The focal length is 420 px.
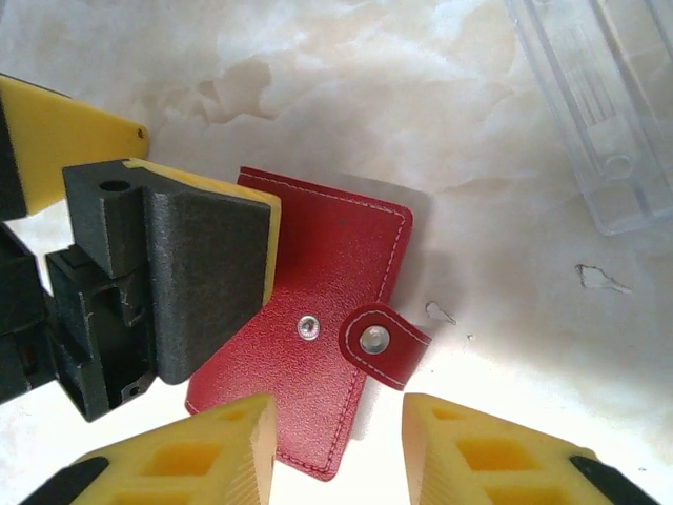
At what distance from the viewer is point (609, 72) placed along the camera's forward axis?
0.13m

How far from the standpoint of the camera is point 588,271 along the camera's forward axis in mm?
132

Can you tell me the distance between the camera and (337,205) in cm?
15.1

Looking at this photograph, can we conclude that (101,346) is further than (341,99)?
No

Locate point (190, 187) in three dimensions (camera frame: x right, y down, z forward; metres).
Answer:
(-0.036, -0.017, 0.101)

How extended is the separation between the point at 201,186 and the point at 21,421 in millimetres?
250

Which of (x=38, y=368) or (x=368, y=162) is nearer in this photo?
(x=38, y=368)

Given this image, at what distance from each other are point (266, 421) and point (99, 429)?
0.634 ft

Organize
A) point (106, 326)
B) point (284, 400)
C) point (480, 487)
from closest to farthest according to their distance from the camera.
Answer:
point (480, 487) → point (106, 326) → point (284, 400)

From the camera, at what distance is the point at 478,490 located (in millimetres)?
56

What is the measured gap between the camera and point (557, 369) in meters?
0.14

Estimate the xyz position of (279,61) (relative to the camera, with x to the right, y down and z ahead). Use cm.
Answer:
(-2.4, -8.3, 17.5)

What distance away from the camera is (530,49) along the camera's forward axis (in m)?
0.14

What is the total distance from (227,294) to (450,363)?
0.08m

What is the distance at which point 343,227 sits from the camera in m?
0.15

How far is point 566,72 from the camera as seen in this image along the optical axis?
133 mm

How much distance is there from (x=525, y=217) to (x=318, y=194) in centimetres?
7.3

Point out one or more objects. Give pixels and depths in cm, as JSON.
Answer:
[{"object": "red card holder", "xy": [337, 263], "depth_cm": 15.1}]
